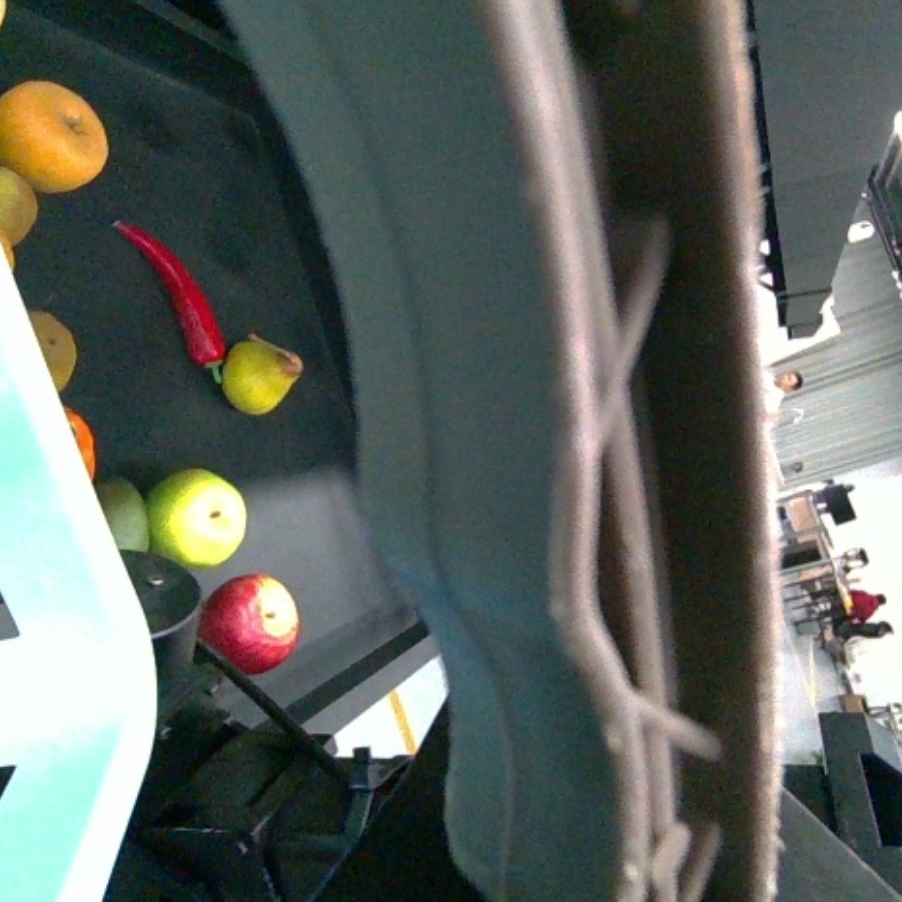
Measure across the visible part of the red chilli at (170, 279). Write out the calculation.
True size ≈ 13.9 cm
Edge pixels: (142, 229), (220, 365)
Size in pixels = √((220 - 142)² + (365 - 229)²) = 157 px
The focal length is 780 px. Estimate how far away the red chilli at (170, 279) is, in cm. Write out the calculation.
Depth = focal length · true size / size in pixels = 780 · 13.9 / 157 = 69.1 cm
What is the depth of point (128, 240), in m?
0.693
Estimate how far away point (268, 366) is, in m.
0.727
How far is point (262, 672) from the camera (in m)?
0.627
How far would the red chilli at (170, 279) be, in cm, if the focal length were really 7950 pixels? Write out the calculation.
Depth = focal length · true size / size in pixels = 7950 · 13.9 / 157 = 703.9 cm
